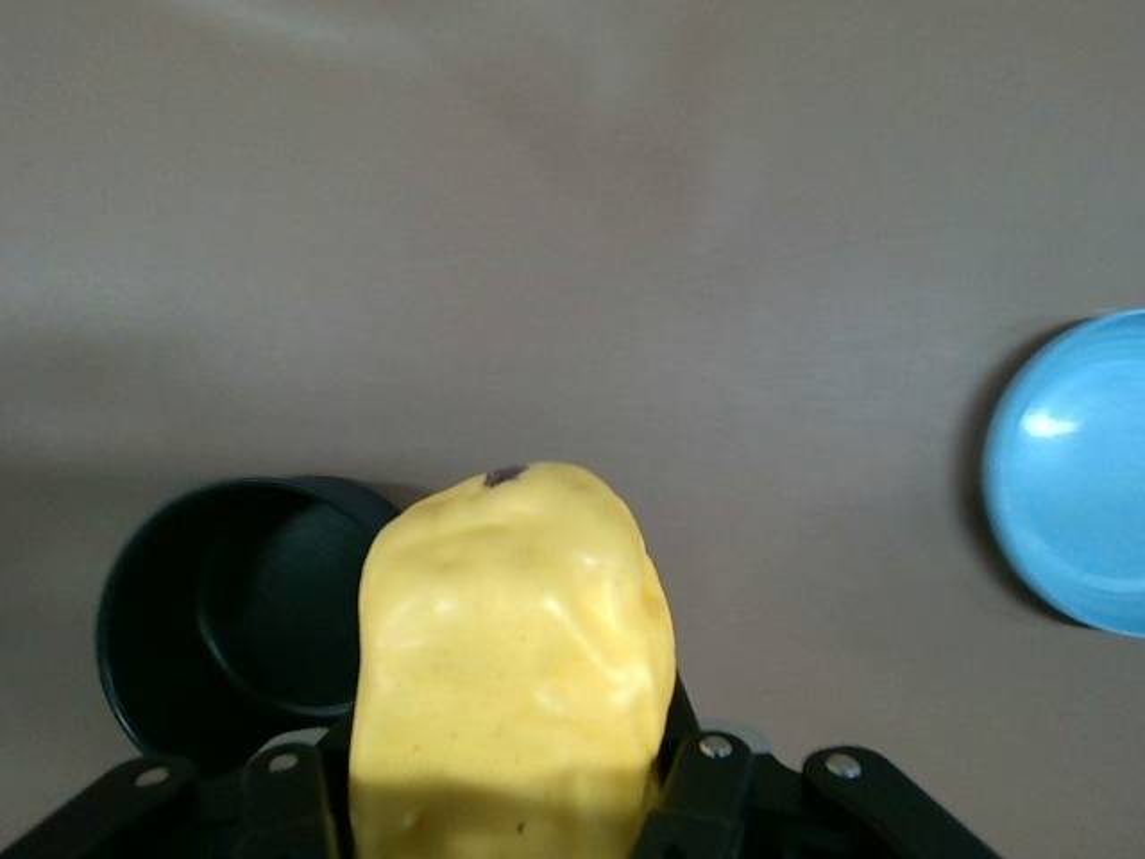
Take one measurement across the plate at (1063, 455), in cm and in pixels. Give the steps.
Physical span ≈ 16.8 cm
Edges: (1063, 333), (1063, 611)
Apparent span = 611 − 333 = 278 px
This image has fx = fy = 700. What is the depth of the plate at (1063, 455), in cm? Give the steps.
Depth = focal length × physical span ÷ apparent span = 700 × 16.8 ÷ 278 = 42.3 cm
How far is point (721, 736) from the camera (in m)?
0.116
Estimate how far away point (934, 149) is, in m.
0.435
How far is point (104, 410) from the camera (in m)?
0.443
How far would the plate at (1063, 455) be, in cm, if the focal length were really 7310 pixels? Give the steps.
Depth = focal length × physical span ÷ apparent span = 7310 × 16.8 ÷ 278 = 441.8 cm
